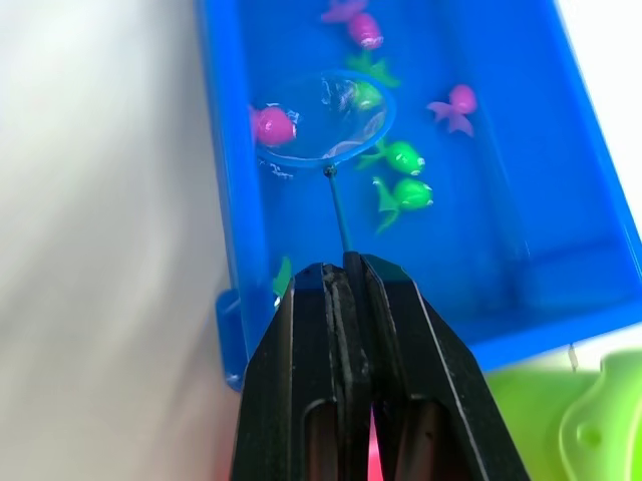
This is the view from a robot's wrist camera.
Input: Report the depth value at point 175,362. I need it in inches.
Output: 7 inches
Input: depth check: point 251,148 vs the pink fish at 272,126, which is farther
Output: the pink fish at 272,126
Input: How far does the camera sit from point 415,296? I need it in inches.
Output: 3 inches
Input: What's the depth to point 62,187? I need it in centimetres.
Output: 18 centimetres
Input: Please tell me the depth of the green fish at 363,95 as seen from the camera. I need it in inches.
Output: 8 inches
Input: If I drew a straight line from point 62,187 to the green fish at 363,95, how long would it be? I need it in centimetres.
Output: 15 centimetres
